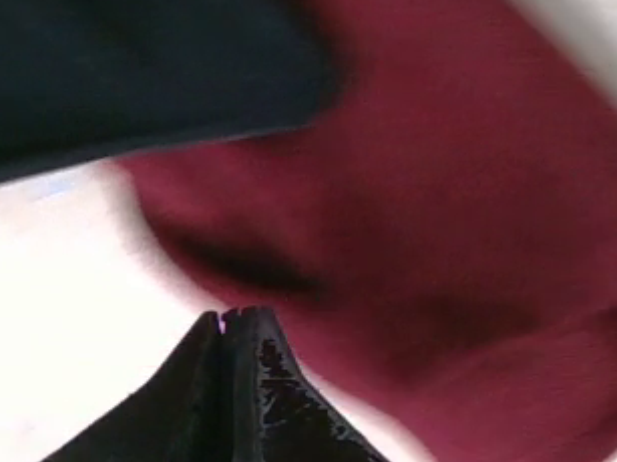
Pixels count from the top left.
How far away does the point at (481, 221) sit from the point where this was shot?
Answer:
Estimated at 15.5 centimetres.
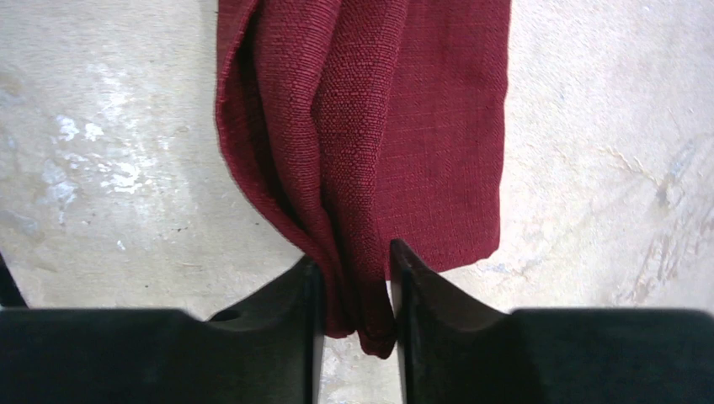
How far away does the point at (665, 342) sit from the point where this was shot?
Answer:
Estimated at 3.2 centimetres.
